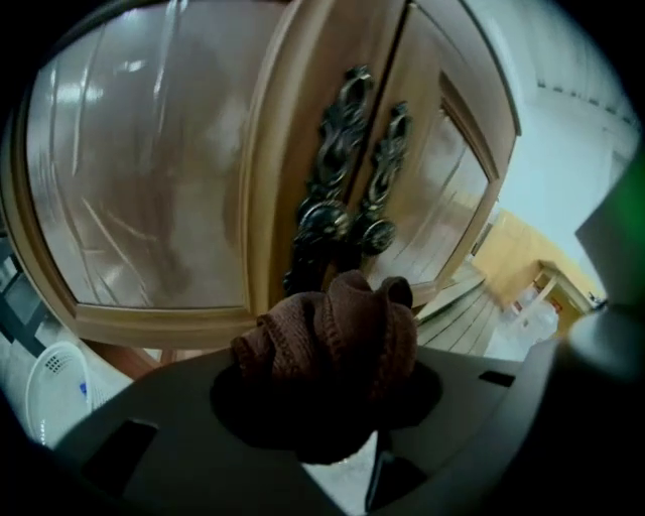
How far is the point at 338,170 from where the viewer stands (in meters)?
0.094

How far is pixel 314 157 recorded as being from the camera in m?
0.086

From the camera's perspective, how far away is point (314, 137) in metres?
0.079

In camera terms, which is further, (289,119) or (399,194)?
(399,194)

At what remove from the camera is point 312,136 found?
79mm

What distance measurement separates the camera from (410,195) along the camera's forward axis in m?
0.108

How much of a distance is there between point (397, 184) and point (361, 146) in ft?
0.129

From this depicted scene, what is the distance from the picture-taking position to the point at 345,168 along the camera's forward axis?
0.094 meters

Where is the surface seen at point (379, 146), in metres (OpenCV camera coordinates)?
(0.039, -0.080, 0.089)

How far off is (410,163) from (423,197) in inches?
1.74

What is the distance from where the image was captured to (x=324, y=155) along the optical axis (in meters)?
0.087

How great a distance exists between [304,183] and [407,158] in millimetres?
88

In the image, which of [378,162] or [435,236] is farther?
[435,236]

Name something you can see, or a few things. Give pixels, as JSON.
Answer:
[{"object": "bunched brown cloth", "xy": [332, 339]}]

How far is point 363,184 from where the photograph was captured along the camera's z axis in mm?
105

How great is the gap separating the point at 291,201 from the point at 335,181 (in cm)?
3.2

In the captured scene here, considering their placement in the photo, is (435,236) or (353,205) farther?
(435,236)

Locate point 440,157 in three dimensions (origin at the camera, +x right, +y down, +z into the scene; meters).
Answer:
(0.101, -0.088, 0.097)
